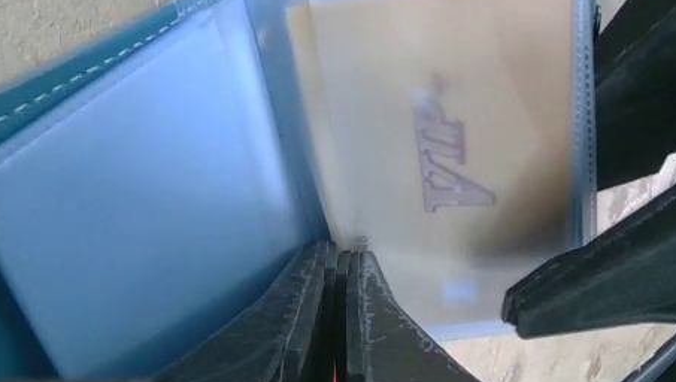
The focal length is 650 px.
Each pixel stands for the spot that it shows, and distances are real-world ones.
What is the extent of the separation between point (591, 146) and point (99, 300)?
0.096 metres

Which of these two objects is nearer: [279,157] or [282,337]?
[282,337]

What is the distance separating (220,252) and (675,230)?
0.084m

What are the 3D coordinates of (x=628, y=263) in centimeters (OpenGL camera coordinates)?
(5.4, -1.3, -11.7)

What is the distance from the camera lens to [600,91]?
0.130 metres

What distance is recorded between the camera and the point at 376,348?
0.286 ft

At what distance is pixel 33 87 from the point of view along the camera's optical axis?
10.5cm

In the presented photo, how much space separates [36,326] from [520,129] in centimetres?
9.1

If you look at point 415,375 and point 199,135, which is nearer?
point 415,375

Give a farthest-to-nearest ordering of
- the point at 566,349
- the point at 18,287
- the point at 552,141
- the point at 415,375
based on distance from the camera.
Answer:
the point at 566,349
the point at 552,141
the point at 18,287
the point at 415,375

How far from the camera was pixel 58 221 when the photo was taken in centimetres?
10.5

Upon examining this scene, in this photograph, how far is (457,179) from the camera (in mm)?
130

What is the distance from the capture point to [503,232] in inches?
5.31

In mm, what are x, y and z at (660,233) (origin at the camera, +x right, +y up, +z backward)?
(58, -8, -114)

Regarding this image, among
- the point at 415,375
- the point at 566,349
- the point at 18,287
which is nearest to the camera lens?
the point at 415,375

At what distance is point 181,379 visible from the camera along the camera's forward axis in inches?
3.01

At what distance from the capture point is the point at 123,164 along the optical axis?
0.111m

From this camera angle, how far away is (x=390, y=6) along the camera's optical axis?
0.115m

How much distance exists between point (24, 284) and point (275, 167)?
0.165ft

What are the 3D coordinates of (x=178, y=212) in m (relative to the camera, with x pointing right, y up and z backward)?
(-0.029, -0.004, -0.119)

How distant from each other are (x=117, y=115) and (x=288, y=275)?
0.136 ft

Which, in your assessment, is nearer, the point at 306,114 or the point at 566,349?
the point at 306,114

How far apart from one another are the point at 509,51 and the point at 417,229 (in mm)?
42
